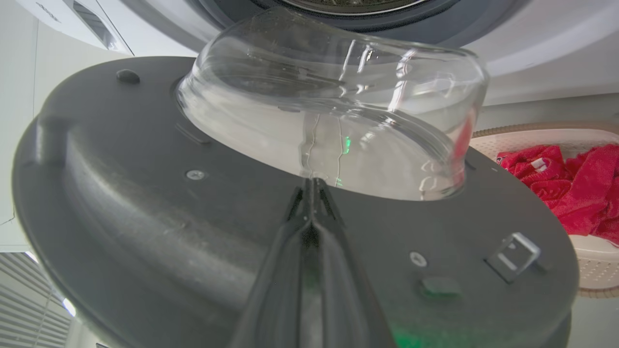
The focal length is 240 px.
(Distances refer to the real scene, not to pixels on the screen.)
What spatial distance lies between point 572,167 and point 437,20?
1.065 ft

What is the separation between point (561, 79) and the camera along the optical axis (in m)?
0.322

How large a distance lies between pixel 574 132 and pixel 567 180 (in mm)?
79

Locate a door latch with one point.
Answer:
(512,249)

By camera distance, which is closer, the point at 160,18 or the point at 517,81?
the point at 160,18

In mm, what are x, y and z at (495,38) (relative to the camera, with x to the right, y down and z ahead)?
(226, -161, 276)

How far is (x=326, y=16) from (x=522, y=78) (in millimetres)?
327

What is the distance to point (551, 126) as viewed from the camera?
34.4 centimetres

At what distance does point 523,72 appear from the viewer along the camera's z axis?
0.317 meters

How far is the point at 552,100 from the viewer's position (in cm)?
39.5

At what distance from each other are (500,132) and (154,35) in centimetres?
57.8

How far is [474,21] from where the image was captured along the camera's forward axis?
25.2 cm

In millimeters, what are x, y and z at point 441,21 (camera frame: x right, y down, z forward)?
(169, -191, 295)

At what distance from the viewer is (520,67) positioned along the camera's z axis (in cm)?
30.5

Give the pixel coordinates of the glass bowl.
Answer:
[339,96]

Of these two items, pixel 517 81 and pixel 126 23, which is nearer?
pixel 126 23

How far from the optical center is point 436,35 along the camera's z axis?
306mm

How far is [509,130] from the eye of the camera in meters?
0.399

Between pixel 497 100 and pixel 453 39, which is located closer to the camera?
pixel 453 39
